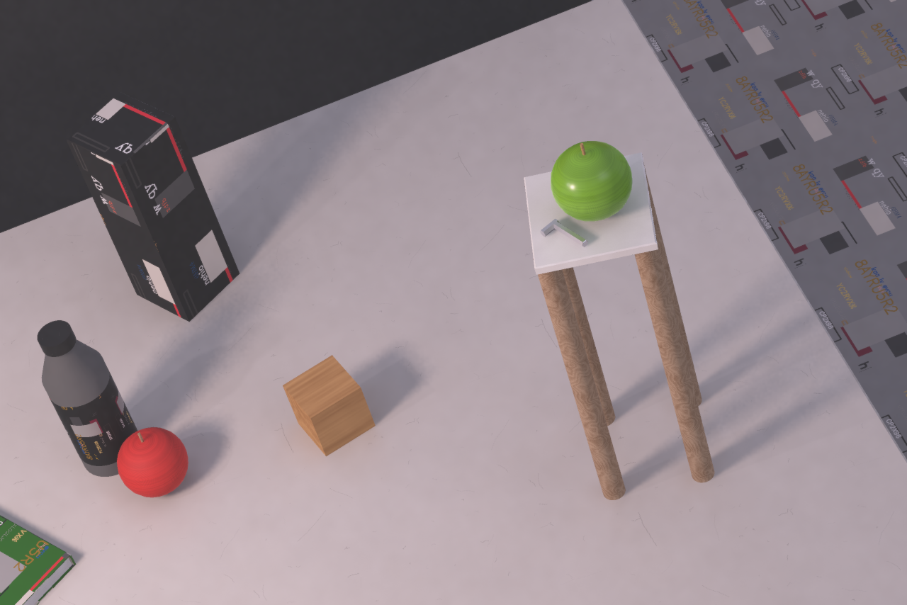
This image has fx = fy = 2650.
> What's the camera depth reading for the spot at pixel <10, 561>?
2.26 metres
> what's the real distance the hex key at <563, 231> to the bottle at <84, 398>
0.49 metres
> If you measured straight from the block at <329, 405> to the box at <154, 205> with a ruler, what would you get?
0.25 metres
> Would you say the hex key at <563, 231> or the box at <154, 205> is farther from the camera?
the box
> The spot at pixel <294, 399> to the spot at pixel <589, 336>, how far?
0.27 metres
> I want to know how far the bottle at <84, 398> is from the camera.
2.25 metres
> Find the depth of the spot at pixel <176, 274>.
2.39 metres
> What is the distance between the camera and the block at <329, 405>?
2.25 metres
